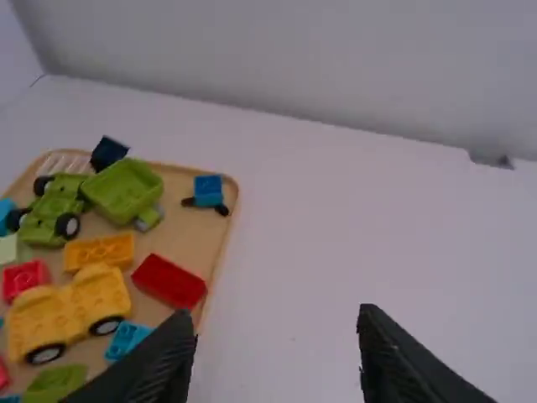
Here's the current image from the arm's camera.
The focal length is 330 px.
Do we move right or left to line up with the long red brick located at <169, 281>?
left
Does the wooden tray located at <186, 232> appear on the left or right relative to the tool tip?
left
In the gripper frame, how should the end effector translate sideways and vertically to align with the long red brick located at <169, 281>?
100 mm to the left, 128 mm down
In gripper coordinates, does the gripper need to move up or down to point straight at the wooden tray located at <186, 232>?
down
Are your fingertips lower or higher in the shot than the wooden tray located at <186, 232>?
lower
